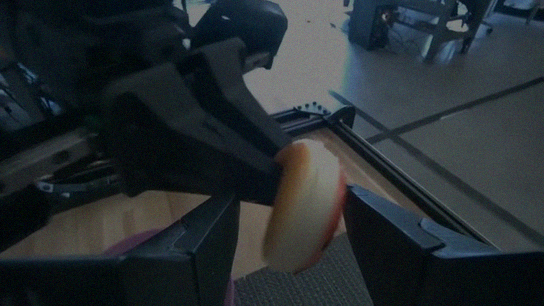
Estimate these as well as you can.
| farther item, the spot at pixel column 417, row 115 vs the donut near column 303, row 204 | The spot at pixel column 417, row 115. |
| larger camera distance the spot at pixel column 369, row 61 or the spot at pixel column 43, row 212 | The spot at pixel column 369, row 61. |
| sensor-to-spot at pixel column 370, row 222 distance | 8.5 cm. |
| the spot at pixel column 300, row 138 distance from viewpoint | 57.3 cm. |
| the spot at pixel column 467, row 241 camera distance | 6.4 cm. |
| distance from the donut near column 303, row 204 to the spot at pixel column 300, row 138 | 48.5 cm. |
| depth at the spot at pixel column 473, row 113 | 225.6 cm. |
